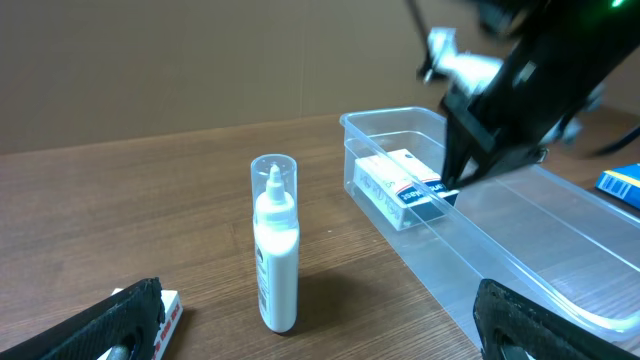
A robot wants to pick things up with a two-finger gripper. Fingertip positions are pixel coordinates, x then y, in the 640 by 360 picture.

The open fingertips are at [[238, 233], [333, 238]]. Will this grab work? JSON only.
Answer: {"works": false, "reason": "misses"}

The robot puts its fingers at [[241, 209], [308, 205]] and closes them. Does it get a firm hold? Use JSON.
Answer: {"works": true}

